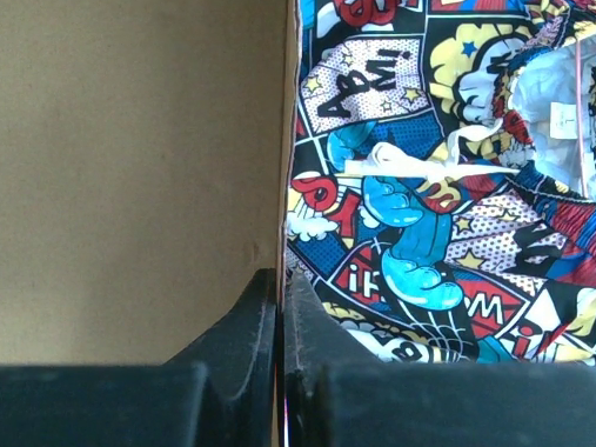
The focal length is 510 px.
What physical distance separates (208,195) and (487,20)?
0.424 meters

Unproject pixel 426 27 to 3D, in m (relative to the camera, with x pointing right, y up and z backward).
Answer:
(0.123, 0.188, -0.487)

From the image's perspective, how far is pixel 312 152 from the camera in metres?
0.514

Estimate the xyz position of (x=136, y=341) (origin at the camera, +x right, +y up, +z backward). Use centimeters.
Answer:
(-5.4, -3.9, -16.8)

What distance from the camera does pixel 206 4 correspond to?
0.150 meters

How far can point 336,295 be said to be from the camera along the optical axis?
48.5 centimetres

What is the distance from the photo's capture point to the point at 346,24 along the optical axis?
53.2 cm

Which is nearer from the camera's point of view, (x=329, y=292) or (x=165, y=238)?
(x=165, y=238)

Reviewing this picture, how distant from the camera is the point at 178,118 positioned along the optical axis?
157 mm

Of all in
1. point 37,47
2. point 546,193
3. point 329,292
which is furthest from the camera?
point 329,292

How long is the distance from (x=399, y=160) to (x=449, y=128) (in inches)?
3.50

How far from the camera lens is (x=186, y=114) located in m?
0.157

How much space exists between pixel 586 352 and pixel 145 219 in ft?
1.341

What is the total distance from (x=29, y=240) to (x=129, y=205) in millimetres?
35

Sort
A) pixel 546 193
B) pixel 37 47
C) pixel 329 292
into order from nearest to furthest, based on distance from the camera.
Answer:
pixel 37 47
pixel 546 193
pixel 329 292

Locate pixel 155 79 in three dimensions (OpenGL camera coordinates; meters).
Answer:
(-0.044, 0.044, -0.155)

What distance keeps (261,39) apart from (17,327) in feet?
0.404

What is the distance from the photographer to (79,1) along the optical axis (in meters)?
0.150

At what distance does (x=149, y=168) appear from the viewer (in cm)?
16.0

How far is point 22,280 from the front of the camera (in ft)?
0.537

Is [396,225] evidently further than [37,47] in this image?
Yes

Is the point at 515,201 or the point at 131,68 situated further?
the point at 515,201

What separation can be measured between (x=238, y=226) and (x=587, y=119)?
433mm
